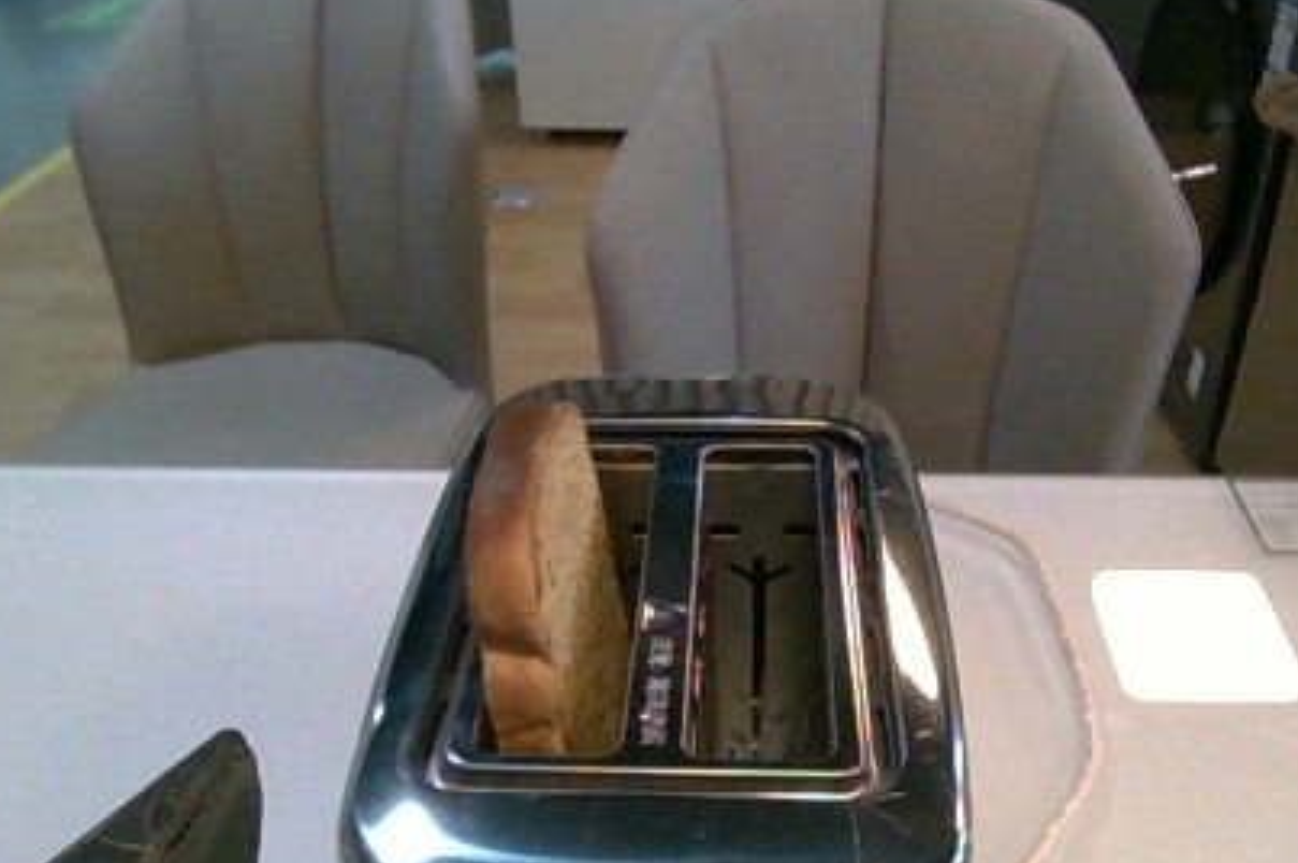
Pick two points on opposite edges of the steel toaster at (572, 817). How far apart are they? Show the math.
Physical size ≈ 14.6 cm
Endpoints: (343, 817), (967, 817)
Size in pixels = 967 − 343 = 624 px
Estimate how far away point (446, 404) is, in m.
1.42
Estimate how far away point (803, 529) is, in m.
0.45
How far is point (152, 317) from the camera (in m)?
1.49
